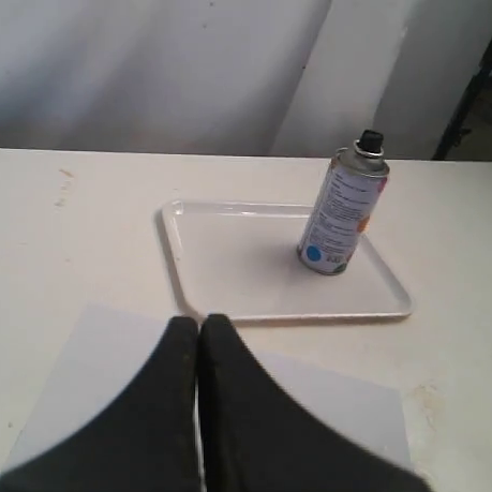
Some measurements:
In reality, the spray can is 2 inches wide.
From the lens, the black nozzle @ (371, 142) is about 21 inches away.
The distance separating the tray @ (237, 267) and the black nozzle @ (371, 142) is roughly 8 inches.
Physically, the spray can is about 6 inches in length.
